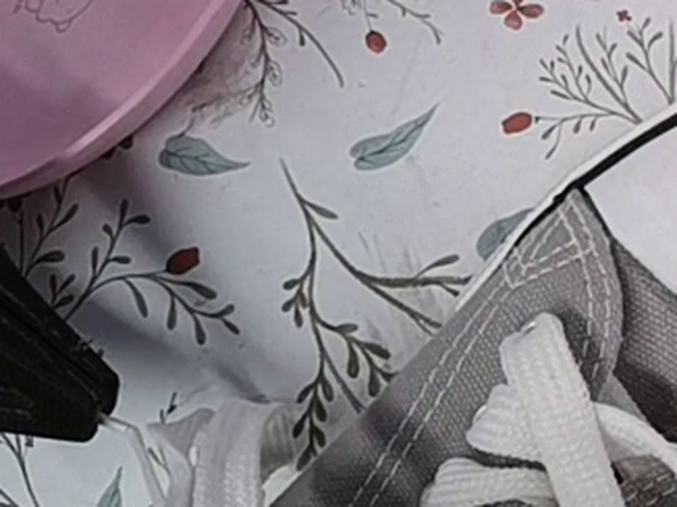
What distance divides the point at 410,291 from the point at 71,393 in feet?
0.275

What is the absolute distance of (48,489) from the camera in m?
0.192

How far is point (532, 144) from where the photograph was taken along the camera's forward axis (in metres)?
0.175

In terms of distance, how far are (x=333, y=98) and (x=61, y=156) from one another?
0.083m

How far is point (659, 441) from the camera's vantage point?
9.5 centimetres

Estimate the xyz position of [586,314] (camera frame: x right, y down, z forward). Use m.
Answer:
(0.042, 0.010, 0.114)

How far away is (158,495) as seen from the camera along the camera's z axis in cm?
18.1

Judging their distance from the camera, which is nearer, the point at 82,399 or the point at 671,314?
the point at 671,314

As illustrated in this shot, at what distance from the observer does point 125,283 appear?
0.204 m

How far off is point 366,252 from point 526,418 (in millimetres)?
85

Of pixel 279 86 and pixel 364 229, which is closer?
pixel 364 229

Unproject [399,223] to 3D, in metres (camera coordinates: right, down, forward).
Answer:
(0.016, -0.008, 0.181)

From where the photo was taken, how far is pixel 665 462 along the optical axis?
3.73 inches

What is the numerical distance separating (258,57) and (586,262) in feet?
0.429

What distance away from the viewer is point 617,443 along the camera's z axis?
0.100 metres

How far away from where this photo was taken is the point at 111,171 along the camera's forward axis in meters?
0.219

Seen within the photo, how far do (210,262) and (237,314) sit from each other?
18mm

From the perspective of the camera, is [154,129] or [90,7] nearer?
[154,129]

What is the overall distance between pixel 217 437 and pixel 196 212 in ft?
0.350

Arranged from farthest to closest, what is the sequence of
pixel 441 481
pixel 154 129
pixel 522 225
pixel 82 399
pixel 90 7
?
pixel 90 7
pixel 154 129
pixel 522 225
pixel 82 399
pixel 441 481

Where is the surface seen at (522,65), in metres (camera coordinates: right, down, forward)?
(0.050, -0.049, 0.181)

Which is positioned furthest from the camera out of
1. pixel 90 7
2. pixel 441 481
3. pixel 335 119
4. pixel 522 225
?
pixel 90 7

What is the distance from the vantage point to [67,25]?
0.242m
